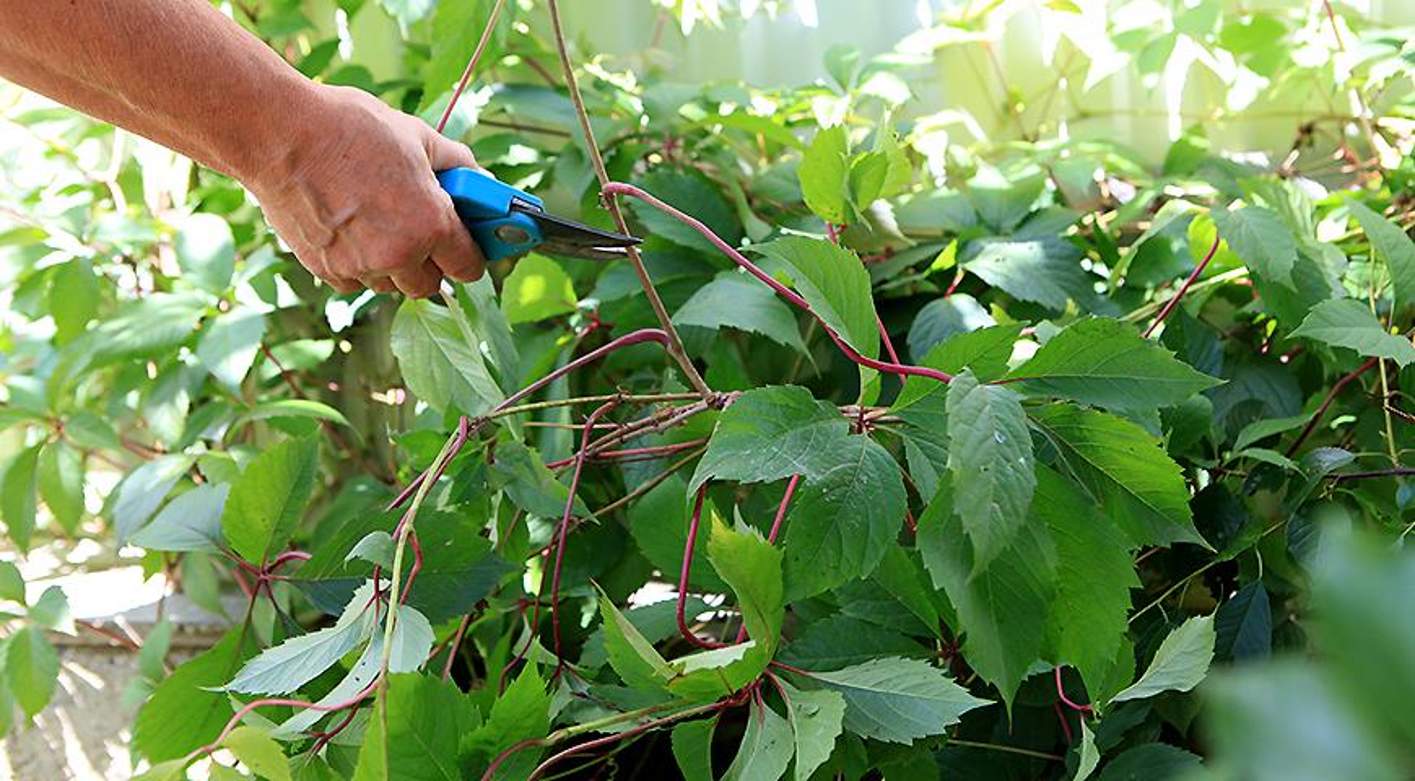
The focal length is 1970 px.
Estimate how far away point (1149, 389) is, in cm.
88.8
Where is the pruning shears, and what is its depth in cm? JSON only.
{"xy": [522, 222], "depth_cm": 107.4}
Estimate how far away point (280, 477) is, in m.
1.046
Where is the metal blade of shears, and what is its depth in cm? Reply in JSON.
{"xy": [576, 236], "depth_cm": 108.1}
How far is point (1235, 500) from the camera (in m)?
1.100
